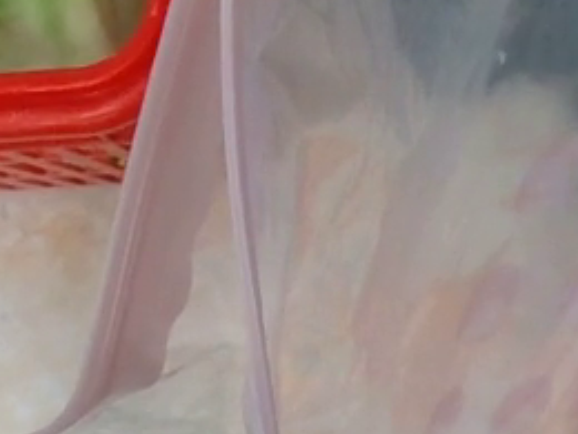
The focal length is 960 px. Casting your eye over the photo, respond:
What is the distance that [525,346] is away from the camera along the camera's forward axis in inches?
14.25

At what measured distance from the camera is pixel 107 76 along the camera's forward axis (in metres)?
0.174

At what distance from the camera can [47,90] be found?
0.573ft

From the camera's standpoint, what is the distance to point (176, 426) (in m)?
0.404

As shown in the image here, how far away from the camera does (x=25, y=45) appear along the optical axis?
0.910ft
